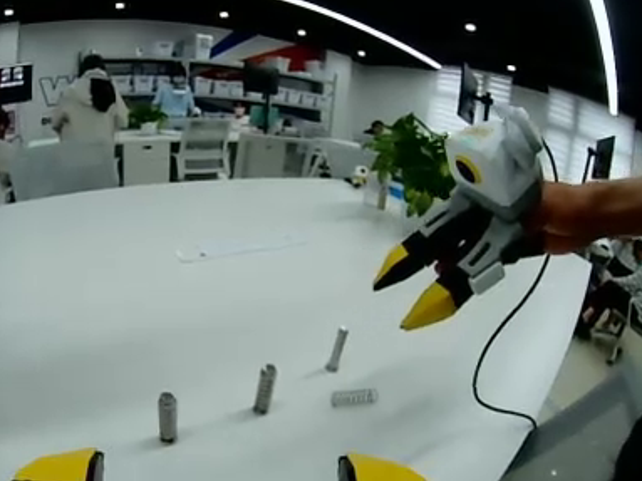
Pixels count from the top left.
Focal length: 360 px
Does pixel (458, 352) sit beyond the 0.7 metres mark from the camera? True or false? false
Is the distance from the camera to pixel (502, 267) greater than the distance to pixel (262, 84)? True or false? false
How far away does pixel (44, 79) sit from the point where this was shot? 4.00 metres
Say the depth of pixel (222, 37). 5.55 metres
Roughly how far is pixel (44, 79) from pixel (272, 218) in the actual scene? 5.77 metres
